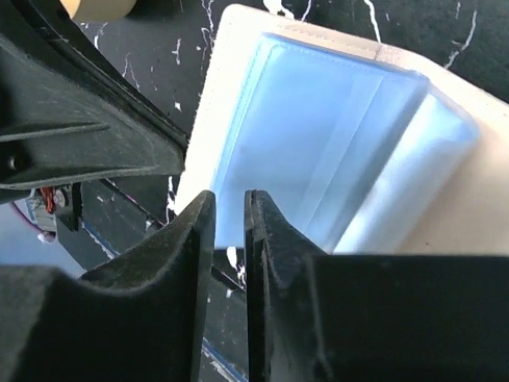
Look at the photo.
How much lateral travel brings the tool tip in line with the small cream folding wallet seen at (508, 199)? Right: 9.9 centimetres
